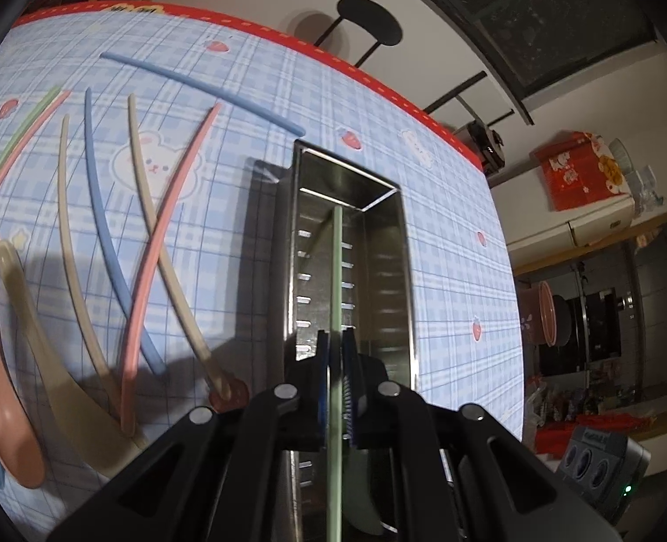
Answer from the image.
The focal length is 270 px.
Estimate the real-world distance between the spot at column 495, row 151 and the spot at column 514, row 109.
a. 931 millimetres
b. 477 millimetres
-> b. 477 millimetres
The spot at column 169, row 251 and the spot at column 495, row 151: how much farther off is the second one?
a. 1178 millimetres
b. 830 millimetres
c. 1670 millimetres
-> b. 830 millimetres
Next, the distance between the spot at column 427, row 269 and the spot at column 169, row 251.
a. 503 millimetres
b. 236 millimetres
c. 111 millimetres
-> b. 236 millimetres
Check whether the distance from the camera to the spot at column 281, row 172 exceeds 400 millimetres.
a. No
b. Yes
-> a. No
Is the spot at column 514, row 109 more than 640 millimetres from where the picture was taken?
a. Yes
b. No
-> a. Yes
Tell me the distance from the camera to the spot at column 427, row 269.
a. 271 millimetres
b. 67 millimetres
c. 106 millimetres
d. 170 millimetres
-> a. 271 millimetres
